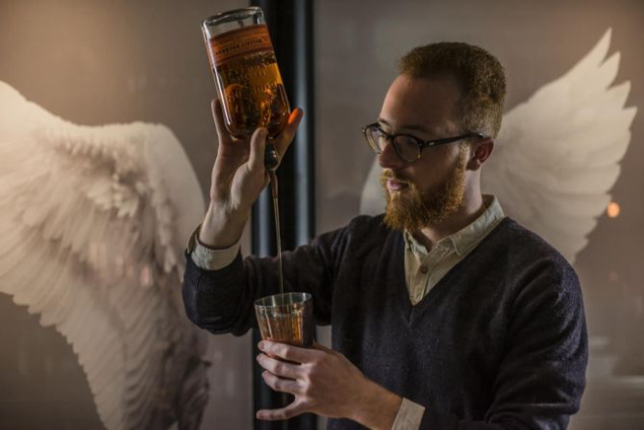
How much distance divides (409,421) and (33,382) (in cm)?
100

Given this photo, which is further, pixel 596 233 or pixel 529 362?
pixel 596 233

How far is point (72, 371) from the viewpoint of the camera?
5.78 feet

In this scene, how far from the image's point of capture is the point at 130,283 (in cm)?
182

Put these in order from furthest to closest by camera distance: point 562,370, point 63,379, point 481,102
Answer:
point 63,379 → point 481,102 → point 562,370

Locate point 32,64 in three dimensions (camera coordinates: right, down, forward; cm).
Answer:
(-67, -35, 167)

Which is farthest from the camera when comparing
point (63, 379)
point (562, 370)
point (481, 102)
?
point (63, 379)

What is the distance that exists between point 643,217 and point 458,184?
2.76 ft

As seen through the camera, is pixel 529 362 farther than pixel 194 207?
No

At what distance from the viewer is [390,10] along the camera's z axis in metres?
1.94

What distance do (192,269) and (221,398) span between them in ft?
2.11

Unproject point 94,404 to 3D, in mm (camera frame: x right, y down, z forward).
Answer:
(-566, 472, 1795)

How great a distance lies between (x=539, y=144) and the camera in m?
1.97

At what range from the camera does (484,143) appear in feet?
4.92

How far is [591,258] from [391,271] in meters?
0.79

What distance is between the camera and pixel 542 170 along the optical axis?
1979 mm

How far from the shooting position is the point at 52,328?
173 cm

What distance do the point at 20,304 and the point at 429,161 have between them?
1.01 meters

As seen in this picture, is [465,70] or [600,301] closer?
[465,70]

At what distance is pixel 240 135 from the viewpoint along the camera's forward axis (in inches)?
53.6

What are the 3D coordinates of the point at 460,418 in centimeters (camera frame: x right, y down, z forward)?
(26, 38, 135)

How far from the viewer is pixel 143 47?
1806mm

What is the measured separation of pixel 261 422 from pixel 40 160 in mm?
897
